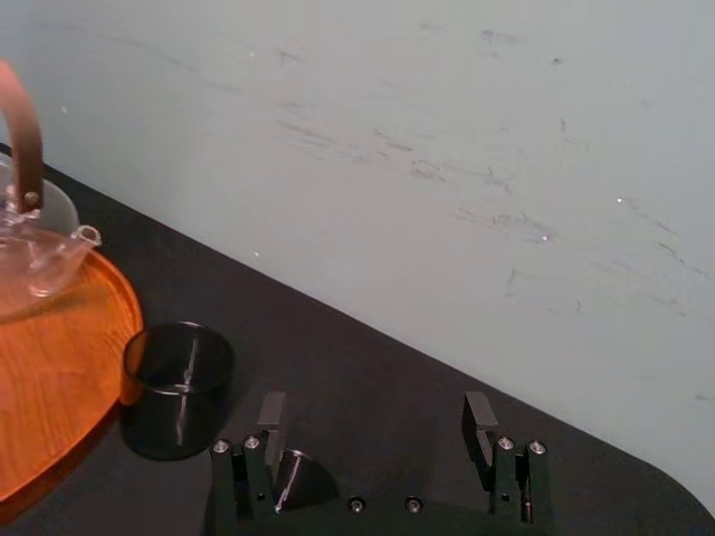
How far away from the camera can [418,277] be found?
1.414 feet

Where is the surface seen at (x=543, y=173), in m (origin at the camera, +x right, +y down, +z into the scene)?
(0.151, -0.083, 0.360)

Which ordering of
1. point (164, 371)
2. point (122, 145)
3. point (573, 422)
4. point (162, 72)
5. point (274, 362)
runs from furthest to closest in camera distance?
point (122, 145)
point (162, 72)
point (573, 422)
point (274, 362)
point (164, 371)

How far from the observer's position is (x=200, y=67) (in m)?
0.442

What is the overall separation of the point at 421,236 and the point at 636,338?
20.7 centimetres

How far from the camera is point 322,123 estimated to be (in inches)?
16.33

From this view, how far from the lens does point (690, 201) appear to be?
0.331m

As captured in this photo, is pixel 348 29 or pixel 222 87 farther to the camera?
pixel 222 87

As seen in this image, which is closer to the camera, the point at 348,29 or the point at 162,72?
the point at 348,29

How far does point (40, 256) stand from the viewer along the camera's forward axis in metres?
0.307

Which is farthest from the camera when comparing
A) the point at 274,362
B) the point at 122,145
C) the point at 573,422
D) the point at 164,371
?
the point at 122,145

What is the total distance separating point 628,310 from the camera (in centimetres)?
37.3

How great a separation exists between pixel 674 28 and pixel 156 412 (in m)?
0.416

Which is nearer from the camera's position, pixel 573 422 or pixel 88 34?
pixel 573 422

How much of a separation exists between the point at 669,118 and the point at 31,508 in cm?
46.8

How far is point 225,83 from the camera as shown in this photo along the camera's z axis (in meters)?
0.438

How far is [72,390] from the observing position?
286 mm

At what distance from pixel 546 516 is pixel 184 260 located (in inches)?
16.47

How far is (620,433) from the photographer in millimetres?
411

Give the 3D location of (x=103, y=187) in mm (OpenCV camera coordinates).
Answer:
(-321, -110, 546)

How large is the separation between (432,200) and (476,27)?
142 millimetres

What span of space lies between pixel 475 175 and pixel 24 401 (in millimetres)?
366

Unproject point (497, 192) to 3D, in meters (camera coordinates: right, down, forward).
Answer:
(0.118, -0.071, 0.378)
